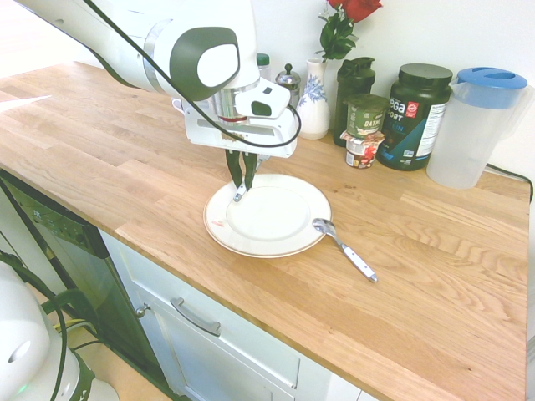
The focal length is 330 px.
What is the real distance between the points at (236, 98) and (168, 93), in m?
0.104
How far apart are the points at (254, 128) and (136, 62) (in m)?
0.200
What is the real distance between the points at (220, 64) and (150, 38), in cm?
8.5
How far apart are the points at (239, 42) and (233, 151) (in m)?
0.208
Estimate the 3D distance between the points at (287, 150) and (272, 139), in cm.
3.1
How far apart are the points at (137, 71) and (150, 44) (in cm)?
4.4
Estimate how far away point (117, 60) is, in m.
0.421
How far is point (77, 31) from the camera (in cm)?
37.6
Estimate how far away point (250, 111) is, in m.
0.499
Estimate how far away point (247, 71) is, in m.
0.477
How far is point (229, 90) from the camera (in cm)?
48.0
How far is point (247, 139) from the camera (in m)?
0.555
